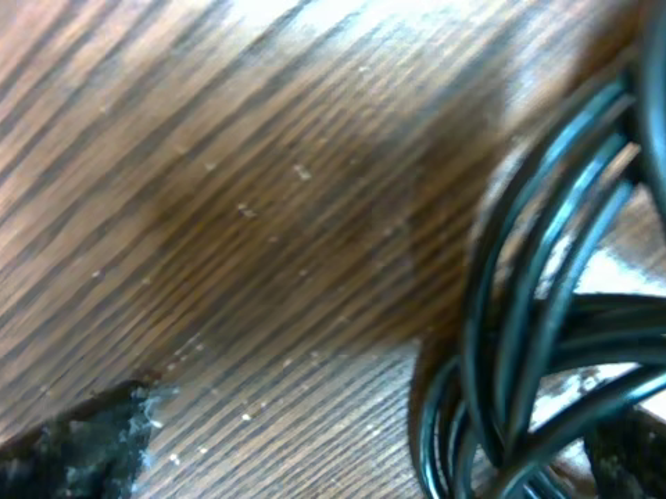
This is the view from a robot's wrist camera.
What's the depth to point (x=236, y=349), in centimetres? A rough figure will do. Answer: Close to 10 centimetres.
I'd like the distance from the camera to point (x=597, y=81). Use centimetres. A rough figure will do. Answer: 7 centimetres, roughly.
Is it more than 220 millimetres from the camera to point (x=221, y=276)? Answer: No
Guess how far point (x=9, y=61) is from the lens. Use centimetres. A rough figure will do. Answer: Maybe 8 centimetres.
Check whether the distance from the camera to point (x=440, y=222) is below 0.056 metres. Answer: No
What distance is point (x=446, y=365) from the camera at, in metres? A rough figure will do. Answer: That's 0.10 metres.
